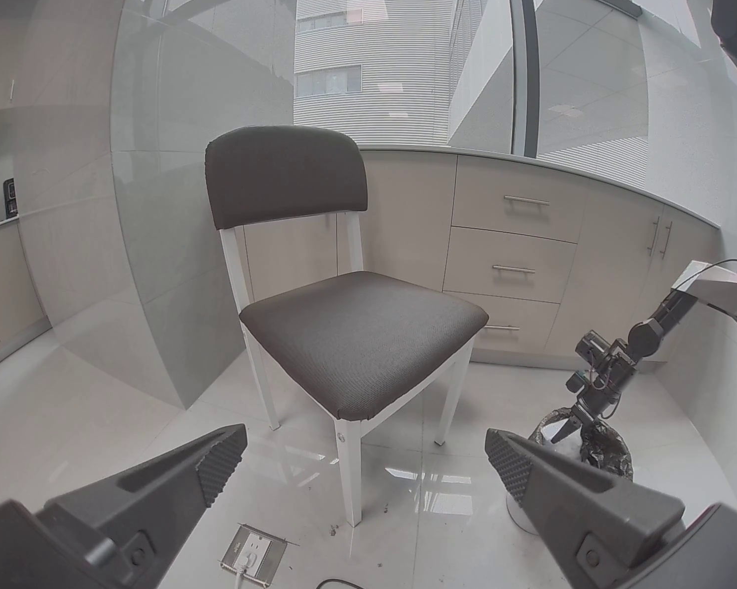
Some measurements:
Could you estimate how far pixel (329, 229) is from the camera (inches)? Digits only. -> 34.0
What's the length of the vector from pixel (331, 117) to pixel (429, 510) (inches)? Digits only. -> 65.7
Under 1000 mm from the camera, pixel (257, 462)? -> Yes
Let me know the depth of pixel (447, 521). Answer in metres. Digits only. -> 0.461
